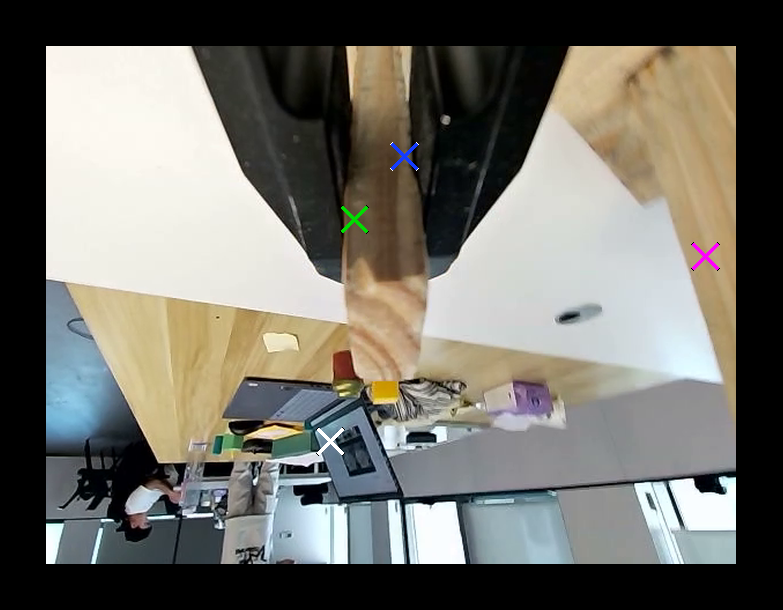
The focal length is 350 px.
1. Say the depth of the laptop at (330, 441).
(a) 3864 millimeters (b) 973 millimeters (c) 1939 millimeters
b
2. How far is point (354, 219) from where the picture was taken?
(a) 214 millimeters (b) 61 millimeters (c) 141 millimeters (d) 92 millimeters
b
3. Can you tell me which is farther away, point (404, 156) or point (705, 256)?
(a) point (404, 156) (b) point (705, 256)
b
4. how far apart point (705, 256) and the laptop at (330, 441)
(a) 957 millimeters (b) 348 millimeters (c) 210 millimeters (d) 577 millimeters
a
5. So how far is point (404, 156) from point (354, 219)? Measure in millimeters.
17 millimeters
